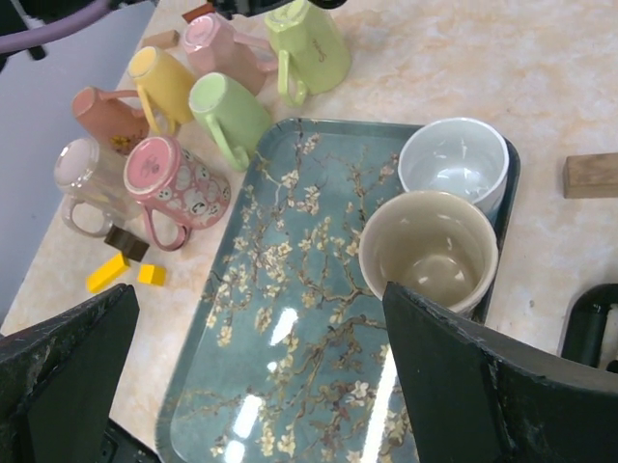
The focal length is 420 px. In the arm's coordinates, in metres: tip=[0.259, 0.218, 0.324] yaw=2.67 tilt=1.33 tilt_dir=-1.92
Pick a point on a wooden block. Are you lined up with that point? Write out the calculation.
Wooden block: pixel (612, 174)
Where the gripper would land if it went straight down: (406, 375)
Offset right in the image: about 0.198 m
Offset up in the image: about 0.153 m
Image right, in the arm's axes = (cos(yaw), sin(yaw)) = (cos(2.67), sin(2.67)) = (-0.891, 0.454)
Image up, in the arm's axes = (-sin(yaw), cos(yaw)) = (-0.454, -0.891)
Move = offset right * image right + offset up * image up = 0.198 * (-0.891, 0.454) + 0.153 * (-0.454, -0.891) = (-0.246, -0.046) m
Goal = tip + move = (0.259, 0.218) + (-0.246, -0.046) = (0.013, 0.172) m
Distance to move = sqrt((-0.246)^2 + (-0.046)^2) = 0.250 m
Lined up (within 0.02 m)? 0.250 >= 0.02, so no
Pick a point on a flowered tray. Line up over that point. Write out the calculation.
Flowered tray: pixel (283, 394)
Where the gripper would land if it went straight down: (406, 375)
Offset right in the image: about -0.129 m
Offset up in the image: about -0.013 m
Image right, in the arm's axes = (cos(yaw), sin(yaw)) = (cos(2.67), sin(2.67)) = (-0.891, 0.454)
Image up, in the arm's axes = (-sin(yaw), cos(yaw)) = (-0.454, -0.891)
Move = offset right * image right + offset up * image up = -0.129 * (-0.891, 0.454) + (-0.013) * (-0.454, -0.891) = (0.121, -0.047) m
Goal = tip + move = (0.259, 0.218) + (0.121, -0.047) = (0.380, 0.171) m
Distance to move = sqrt(0.121^2 + (-0.047)^2) = 0.130 m
Lined up to begin with (within 0.02 m)? 0.130 >= 0.02, so no
